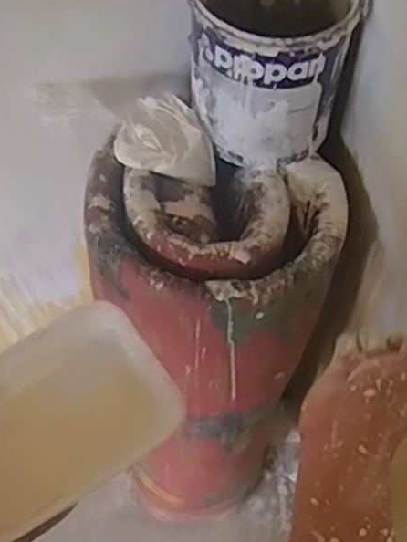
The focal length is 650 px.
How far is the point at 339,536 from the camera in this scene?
1.177 ft

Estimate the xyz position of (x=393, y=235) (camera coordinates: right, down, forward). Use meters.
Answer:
(0.233, -0.042, 0.789)

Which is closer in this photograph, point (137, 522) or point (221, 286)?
point (221, 286)

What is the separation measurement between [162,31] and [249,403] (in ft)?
1.57

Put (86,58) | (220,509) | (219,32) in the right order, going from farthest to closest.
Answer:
1. (220,509)
2. (86,58)
3. (219,32)

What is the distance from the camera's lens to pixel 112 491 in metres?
1.36

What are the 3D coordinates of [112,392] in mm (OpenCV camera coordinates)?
(-72, 98, 510)

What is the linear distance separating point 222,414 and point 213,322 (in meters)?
0.22

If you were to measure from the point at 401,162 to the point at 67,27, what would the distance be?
0.43 metres

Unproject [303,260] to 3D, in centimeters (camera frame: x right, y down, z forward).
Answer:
(11.3, -1.1, 72.6)

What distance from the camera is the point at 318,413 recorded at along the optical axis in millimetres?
401

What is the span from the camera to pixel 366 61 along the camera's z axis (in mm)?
789

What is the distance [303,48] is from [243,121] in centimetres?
11.1

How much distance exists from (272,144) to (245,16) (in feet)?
0.58

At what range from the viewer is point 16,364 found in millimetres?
482

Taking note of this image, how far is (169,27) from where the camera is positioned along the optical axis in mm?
817

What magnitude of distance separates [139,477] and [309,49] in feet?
2.75

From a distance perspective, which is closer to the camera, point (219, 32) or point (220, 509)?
point (219, 32)

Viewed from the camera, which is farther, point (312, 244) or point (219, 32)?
point (312, 244)

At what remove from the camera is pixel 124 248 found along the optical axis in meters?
0.73

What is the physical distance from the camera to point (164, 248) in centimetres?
72.0

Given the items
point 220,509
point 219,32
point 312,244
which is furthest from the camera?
point 220,509

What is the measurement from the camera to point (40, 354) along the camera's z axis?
0.49 metres
